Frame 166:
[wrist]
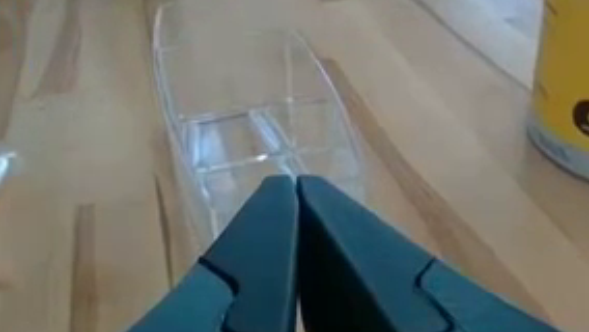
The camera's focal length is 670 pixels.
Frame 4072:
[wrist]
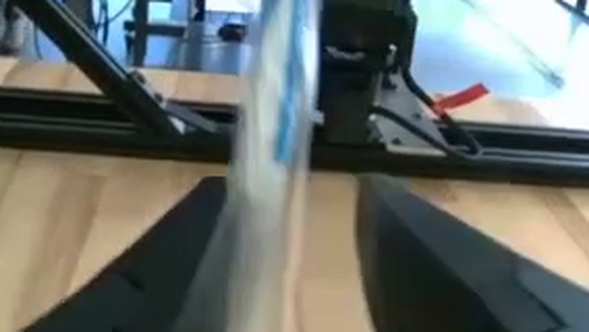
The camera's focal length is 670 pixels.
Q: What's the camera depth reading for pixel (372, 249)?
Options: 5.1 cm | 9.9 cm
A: 9.9 cm
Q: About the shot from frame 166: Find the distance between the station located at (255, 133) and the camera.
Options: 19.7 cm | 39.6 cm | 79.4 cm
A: 39.6 cm
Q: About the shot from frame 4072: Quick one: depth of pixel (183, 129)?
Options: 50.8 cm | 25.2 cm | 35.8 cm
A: 50.8 cm
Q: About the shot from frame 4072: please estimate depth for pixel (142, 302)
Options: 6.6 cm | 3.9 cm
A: 6.6 cm
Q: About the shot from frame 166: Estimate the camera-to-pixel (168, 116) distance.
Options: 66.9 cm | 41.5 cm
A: 41.5 cm
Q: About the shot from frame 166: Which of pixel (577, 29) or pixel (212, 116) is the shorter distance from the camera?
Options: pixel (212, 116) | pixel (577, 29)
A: pixel (577, 29)
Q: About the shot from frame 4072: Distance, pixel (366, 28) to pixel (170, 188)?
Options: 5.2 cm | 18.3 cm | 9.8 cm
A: 18.3 cm
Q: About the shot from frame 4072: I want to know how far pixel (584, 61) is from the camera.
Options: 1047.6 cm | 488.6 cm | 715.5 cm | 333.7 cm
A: 333.7 cm
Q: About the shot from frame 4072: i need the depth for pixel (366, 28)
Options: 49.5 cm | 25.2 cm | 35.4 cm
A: 49.5 cm
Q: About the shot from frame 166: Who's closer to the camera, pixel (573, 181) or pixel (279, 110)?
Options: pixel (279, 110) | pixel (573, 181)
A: pixel (573, 181)
